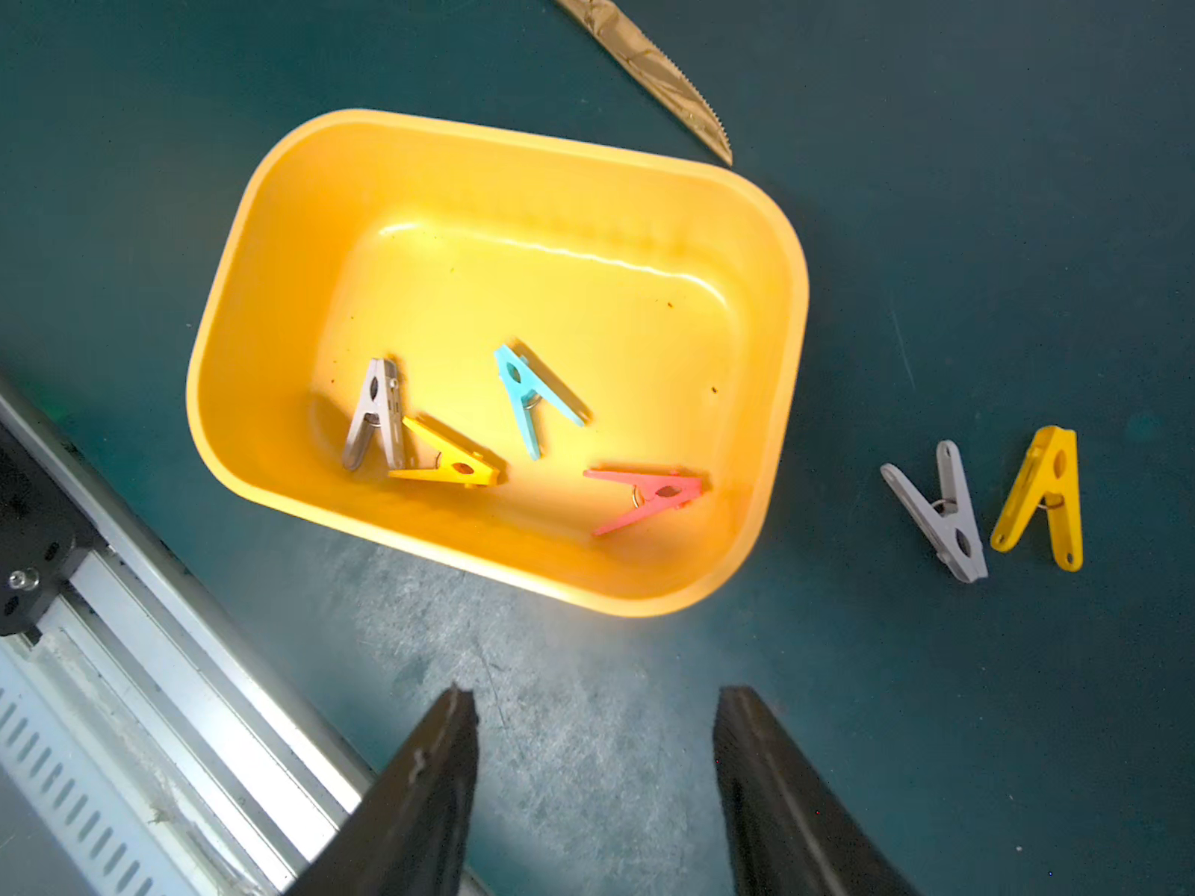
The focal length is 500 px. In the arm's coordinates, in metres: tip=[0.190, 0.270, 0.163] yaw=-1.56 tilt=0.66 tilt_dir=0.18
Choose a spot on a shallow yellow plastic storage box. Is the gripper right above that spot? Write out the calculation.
Shallow yellow plastic storage box: pixel (474, 172)
Spot straight below the gripper: (628, 615)
Offset right in the image ≈ -0.072 m
Offset up in the image ≈ 0.198 m
Image right, in the arm's axes = (cos(yaw), sin(yaw)) = (cos(-1.56), sin(-1.56)) = (0.011, -1.000)
Image up, in the arm's axes = (-sin(yaw), cos(yaw)) = (1.000, 0.011)
Move = offset right · image right + offset up · image up = -0.072 · (0.011, -1.000) + 0.198 · (1.000, 0.011) = (0.197, 0.074) m
Target = tip + move = (0.190, 0.270) + (0.197, 0.074) = (0.387, 0.344) m
Distance to move = √(0.197² + 0.074²) = 0.210 m
Lined up (within 0.02 m)? 0.210 ≥ 0.02, so no
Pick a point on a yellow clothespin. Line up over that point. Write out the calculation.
Yellow clothespin: pixel (447, 457)
Spot straight below the gripper: (628, 615)
Offset right in the image ≈ -0.090 m
Offset up in the image ≈ 0.071 m
Image right, in the arm's axes = (cos(yaw), sin(yaw)) = (cos(-1.56), sin(-1.56)) = (0.011, -1.000)
Image up, in the arm's axes = (-sin(yaw), cos(yaw)) = (1.000, 0.011)
Move = offset right · image right + offset up · image up = -0.090 · (0.011, -1.000) + 0.071 · (1.000, 0.011) = (0.070, 0.091) m
Target = tip + move = (0.190, 0.270) + (0.070, 0.091) = (0.260, 0.361) m
Distance to move = √(0.070² + 0.091²) = 0.115 m
Lined up before moving (within 0.02 m)? 0.115 ≥ 0.02, so no
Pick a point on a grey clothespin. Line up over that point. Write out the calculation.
Grey clothespin: pixel (375, 414)
Spot straight below the gripper: (628, 615)
Offset right in the image ≈ -0.131 m
Offset up in the image ≈ 0.092 m
Image right, in the arm's axes = (cos(yaw), sin(yaw)) = (cos(-1.56), sin(-1.56)) = (0.011, -1.000)
Image up, in the arm's axes = (-sin(yaw), cos(yaw)) = (1.000, 0.011)
Move = offset right · image right + offset up · image up = -0.131 · (0.011, -1.000) + 0.092 · (1.000, 0.011) = (0.091, 0.132) m
Target = tip + move = (0.190, 0.270) + (0.091, 0.132) = (0.281, 0.402) m
Distance to move = √(0.091² + 0.132²) = 0.160 m
Lined up before moving (within 0.02 m)? 0.160 ≥ 0.02, so no
